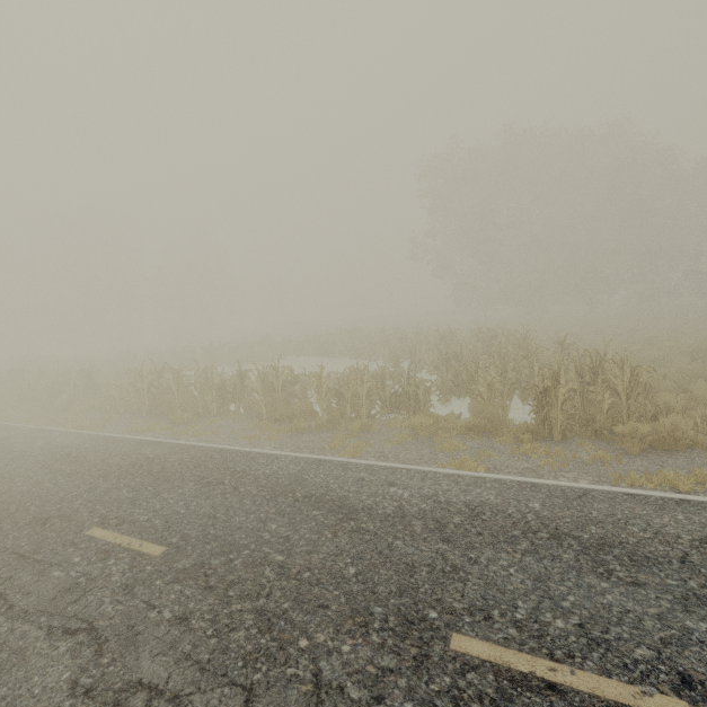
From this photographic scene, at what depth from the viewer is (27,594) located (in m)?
4.67

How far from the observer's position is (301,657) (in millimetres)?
3435

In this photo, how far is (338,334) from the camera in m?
28.4

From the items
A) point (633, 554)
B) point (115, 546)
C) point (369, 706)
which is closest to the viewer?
point (369, 706)

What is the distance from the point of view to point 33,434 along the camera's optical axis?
12337mm

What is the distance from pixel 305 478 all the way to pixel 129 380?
10.5m

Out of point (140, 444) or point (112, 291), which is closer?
point (140, 444)

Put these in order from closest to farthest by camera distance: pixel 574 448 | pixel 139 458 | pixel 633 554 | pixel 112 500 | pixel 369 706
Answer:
pixel 369 706 → pixel 633 554 → pixel 112 500 → pixel 574 448 → pixel 139 458

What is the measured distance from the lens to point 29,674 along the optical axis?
3.59m

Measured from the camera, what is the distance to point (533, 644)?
3319 mm

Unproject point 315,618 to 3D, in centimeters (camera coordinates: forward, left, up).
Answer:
(384, 41, -282)

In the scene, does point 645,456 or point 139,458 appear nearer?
point 645,456

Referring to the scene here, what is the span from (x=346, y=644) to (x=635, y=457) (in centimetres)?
673

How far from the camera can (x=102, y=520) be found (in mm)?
6251

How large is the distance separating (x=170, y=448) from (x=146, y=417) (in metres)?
5.12

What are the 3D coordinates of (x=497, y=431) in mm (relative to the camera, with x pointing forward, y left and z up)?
(8832, -3549, -1914)

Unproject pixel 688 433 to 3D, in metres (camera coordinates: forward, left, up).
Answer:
(6.96, -6.52, -1.56)

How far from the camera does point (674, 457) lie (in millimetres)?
6939

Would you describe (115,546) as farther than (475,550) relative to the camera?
Yes
